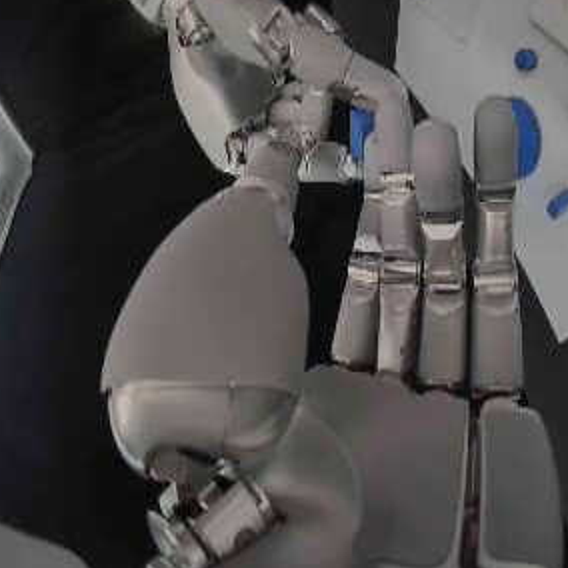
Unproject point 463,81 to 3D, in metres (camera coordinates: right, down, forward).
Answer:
(0.184, -0.163, 0.208)

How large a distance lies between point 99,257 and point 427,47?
1010 millimetres

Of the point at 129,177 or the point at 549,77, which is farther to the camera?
the point at 129,177

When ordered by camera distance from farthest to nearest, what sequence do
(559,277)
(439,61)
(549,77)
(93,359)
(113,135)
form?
(113,135) → (93,359) → (439,61) → (559,277) → (549,77)

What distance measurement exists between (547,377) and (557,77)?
22.3cm

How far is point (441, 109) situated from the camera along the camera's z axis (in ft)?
0.872

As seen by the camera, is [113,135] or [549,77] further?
[113,135]

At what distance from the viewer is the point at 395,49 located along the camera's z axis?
1.098 feet

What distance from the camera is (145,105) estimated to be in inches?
45.84

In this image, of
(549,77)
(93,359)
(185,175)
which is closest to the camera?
(549,77)

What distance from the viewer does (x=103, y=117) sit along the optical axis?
1.231 meters

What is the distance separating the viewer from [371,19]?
1.222 feet

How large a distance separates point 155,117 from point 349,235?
1012mm

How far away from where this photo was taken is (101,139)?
1.143 meters

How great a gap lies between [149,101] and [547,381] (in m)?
1.584

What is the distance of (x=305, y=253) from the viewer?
667 mm

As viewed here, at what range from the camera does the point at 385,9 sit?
1.035 ft

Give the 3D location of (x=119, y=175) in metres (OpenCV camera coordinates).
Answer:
(-0.686, -0.318, 0.984)

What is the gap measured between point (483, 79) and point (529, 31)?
0.231 feet

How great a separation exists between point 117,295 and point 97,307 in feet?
0.268

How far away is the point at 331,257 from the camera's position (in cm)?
65.0

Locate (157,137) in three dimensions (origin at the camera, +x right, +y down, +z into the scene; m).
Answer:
(-0.550, -0.464, 1.025)

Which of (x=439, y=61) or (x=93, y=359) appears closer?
(x=439, y=61)
